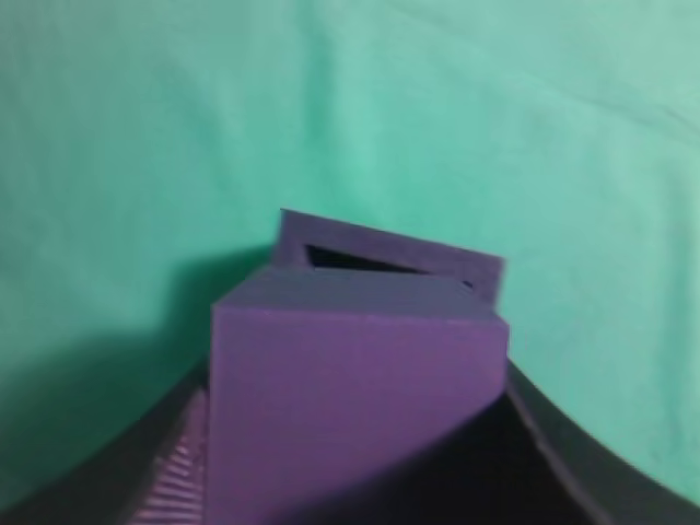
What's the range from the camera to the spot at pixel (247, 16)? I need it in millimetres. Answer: 294 millimetres
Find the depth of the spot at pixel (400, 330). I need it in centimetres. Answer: 9.5 centimetres
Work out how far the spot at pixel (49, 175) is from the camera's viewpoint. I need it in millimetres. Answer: 305 millimetres
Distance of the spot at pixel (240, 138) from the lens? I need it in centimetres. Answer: 28.8 centimetres
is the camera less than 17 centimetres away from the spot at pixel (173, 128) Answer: No
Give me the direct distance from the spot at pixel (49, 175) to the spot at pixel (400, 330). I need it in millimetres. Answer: 282 millimetres
